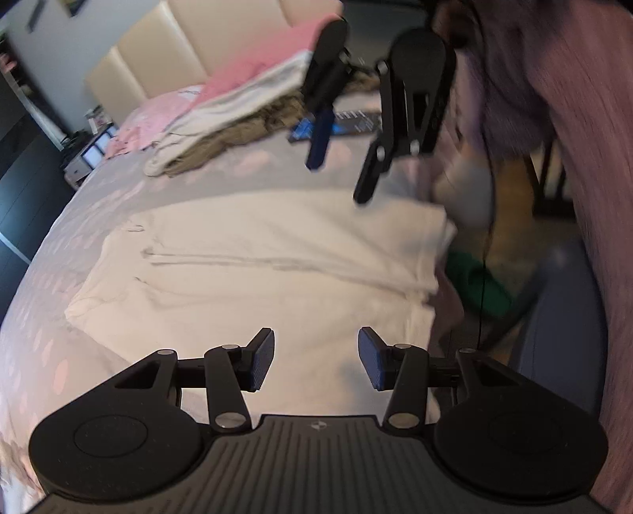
In camera coordinates, the spot at pixel (304,255) has a depth of 31 cm.
Measured from the camera, the spot at pixel (198,174) is 54 cm away.
Depth comparison of the spot at pixel (415,281) and the spot at pixel (184,131): the farther is the spot at pixel (184,131).
Between the spot at pixel (405,89) and the spot at pixel (242,453), the more distant from the lens is the spot at pixel (405,89).
By my estimate, the spot at pixel (94,345) is 36 cm from the camera.
The spot at pixel (198,174) lies at a distance from the spot at pixel (405,89) of about 49 cm.
The spot at pixel (94,345) and the spot at pixel (304,255) sit about 38 cm from each other.
From the spot at pixel (184,131) to the spot at pixel (242,453) it is 71 cm.
